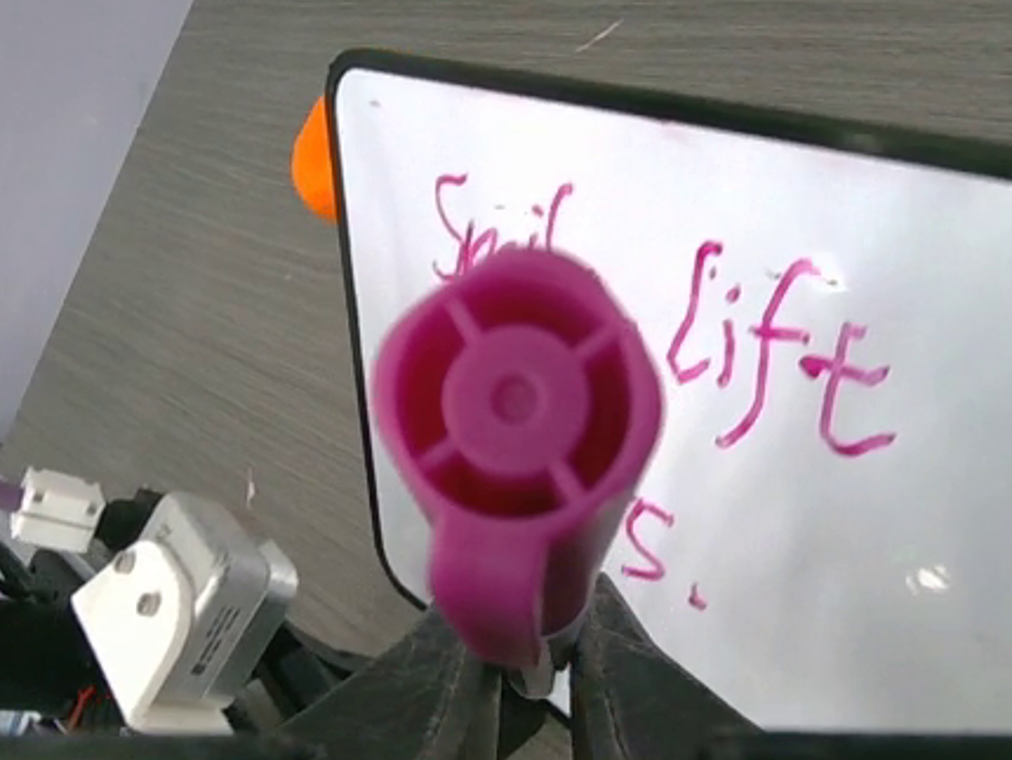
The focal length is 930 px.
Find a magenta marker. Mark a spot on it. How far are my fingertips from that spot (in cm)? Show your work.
Where the fingertips would meet: at (534, 583), depth ≈ 14.9 cm
Magenta marker: at (514, 415), depth ≈ 6.4 cm
Forward = object depth - fingertip depth = 6.4 - 14.9 = -8.5 cm
Right of the fingertips ≈ 0.0 cm
Down from the fingertips ≈ -2.2 cm
Total distance = √(forward² + right² + down²) = √((-8.5)² + 0.0² + (-2.2)²) = 8.8 cm
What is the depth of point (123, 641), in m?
0.222
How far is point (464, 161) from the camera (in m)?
0.257
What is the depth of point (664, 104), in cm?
20.3
